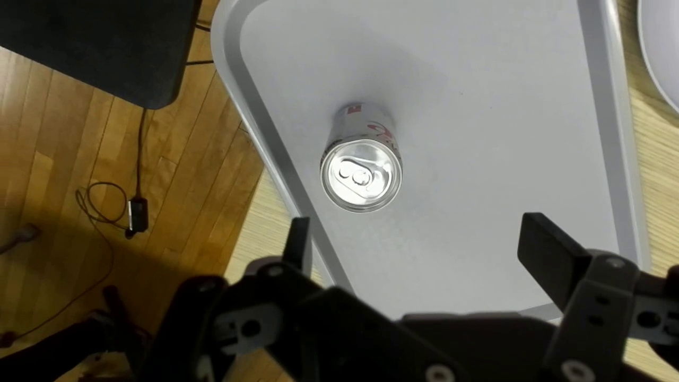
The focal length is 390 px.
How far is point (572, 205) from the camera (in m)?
0.37
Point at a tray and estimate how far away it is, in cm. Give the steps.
Pixel: (494, 75)
Edges: (263, 159), (636, 159)
Apparent span = 636 - 263 = 373 px
Real span ≈ 32.3 cm
Depth = focal length · real span / apparent span = 390 · 32.3 / 373 = 33.8 cm
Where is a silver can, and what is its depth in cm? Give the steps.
Pixel: (362, 166)
Edges: (322, 157), (400, 157)
Apparent span = 400 - 322 = 78 px
Real span ≈ 5.1 cm
Depth = focal length · real span / apparent span = 390 · 5.1 / 78 = 25.5 cm
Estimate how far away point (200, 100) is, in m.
1.11
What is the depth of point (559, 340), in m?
0.08
